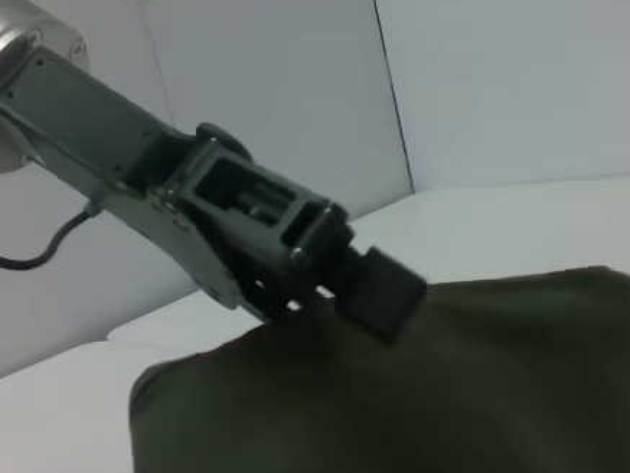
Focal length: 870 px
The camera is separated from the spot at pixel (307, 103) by 1.19 m.
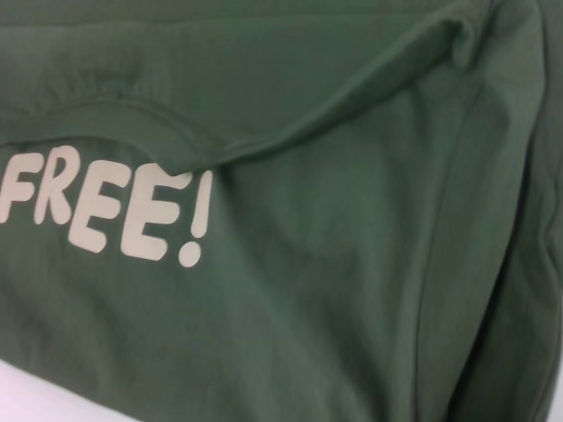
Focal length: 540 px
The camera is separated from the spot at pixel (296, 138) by 0.27 m.
